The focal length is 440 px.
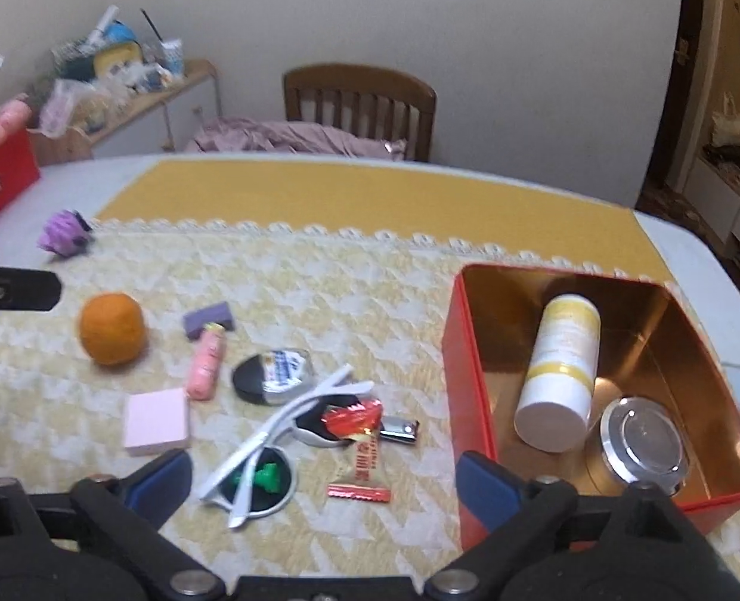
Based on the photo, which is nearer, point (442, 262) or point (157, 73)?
point (442, 262)

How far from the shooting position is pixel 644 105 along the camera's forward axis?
101.1cm

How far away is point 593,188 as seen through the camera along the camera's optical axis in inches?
47.49

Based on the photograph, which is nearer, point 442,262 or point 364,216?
point 442,262

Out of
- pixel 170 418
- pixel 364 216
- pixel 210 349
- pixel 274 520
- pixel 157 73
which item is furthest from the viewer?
pixel 157 73

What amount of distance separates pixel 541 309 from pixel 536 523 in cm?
26.9

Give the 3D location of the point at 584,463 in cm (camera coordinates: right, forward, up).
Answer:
(13.7, 24.1, -9.7)

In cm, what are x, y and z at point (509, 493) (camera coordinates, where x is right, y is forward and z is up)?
(3.4, 9.3, -4.4)

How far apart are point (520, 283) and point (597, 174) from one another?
1.117m

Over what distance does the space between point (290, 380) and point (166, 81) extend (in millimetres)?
982

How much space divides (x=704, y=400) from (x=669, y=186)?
10.067 feet

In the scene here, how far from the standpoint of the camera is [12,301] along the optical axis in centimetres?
14.2

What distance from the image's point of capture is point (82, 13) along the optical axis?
0.834 meters

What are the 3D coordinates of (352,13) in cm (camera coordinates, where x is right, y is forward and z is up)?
(-2.5, 98.5, 75.5)

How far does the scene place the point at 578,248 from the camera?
438 millimetres

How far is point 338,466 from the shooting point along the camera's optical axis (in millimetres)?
239

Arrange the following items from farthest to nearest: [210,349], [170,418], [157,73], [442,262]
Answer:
[157,73] > [442,262] > [210,349] > [170,418]

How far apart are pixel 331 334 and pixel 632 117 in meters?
1.210

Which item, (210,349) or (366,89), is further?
(366,89)

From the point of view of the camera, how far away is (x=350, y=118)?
114.9 centimetres

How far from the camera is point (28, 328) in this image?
315 mm

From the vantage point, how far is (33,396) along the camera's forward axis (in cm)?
25.9

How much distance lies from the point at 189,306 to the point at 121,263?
0.116 metres
